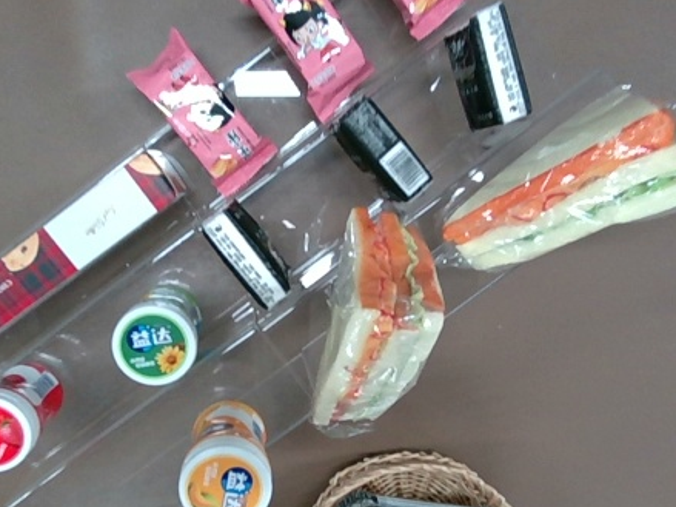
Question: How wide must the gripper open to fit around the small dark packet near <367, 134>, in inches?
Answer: About 1.3 in.

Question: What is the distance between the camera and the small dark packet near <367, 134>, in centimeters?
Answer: About 39.5 cm.

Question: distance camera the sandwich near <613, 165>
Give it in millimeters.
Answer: About 318 mm.

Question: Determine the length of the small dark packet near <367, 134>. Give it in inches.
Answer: About 2.8 in.

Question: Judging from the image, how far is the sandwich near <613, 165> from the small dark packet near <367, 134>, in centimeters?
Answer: About 15.1 cm.

